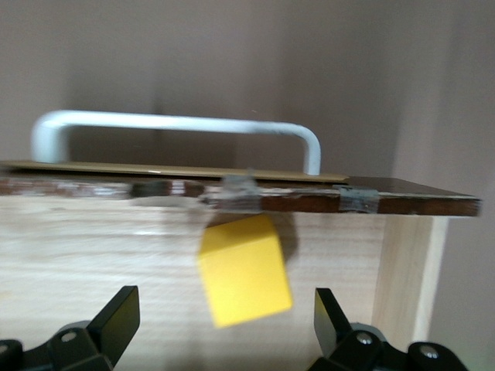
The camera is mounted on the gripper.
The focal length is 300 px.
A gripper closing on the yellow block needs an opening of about 53 mm.
